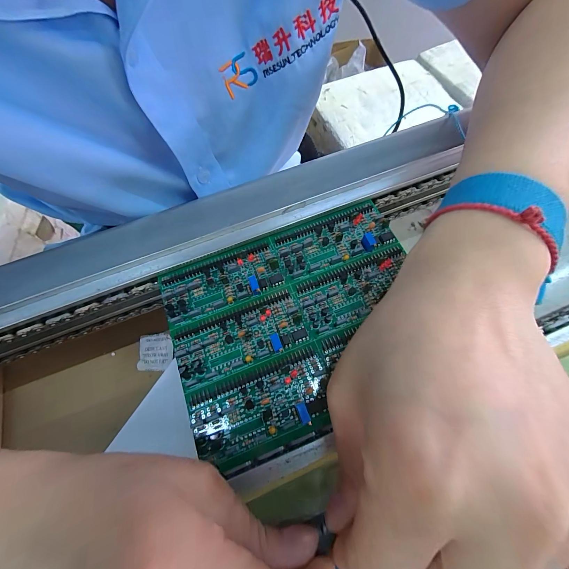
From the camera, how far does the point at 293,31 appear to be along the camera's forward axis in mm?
155

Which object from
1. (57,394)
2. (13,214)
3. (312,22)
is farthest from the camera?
(13,214)

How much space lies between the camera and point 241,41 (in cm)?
16.6

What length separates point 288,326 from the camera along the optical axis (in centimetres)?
16.9

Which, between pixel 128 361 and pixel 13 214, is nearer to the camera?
pixel 128 361

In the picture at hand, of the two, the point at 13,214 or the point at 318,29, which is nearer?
the point at 318,29

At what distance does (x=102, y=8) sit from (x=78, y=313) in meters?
0.17

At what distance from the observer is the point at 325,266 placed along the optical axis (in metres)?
0.18

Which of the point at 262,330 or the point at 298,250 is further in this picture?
the point at 298,250

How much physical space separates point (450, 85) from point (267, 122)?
648 mm

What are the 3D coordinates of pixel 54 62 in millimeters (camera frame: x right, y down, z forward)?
(-109, -105, 128)

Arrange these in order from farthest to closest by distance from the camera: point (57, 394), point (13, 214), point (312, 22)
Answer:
point (13, 214) > point (57, 394) > point (312, 22)

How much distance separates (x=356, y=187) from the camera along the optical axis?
200 millimetres

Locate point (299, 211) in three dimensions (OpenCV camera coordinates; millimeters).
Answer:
(11, -53, 196)

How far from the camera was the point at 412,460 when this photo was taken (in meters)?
0.06

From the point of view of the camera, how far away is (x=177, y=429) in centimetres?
23.5

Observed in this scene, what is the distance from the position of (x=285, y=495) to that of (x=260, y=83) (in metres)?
0.24

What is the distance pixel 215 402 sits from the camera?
0.15 metres

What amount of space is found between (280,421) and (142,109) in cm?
18.9

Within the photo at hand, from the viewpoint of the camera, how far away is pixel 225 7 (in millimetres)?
154

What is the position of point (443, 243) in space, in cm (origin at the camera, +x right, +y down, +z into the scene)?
(6.1, -1.6, 10.3)

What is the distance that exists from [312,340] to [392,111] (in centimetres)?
61.8

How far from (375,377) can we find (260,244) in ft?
0.43
